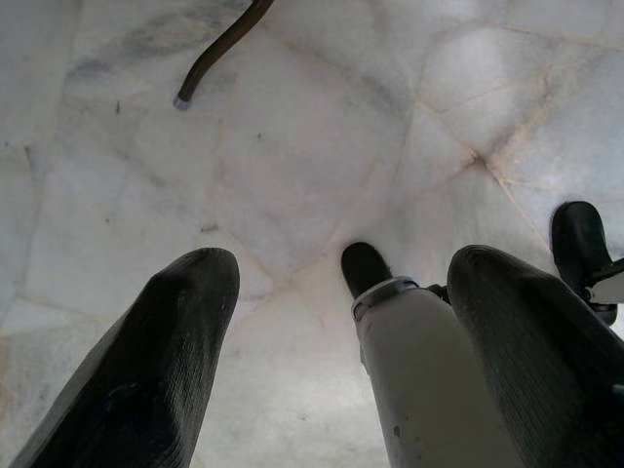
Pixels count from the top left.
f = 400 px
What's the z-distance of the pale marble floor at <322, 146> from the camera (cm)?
66.3
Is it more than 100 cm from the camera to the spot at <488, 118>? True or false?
false
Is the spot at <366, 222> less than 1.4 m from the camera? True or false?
true
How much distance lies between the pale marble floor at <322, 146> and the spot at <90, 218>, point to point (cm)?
43.1
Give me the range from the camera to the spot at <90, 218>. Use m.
0.704
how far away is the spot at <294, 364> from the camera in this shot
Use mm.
664
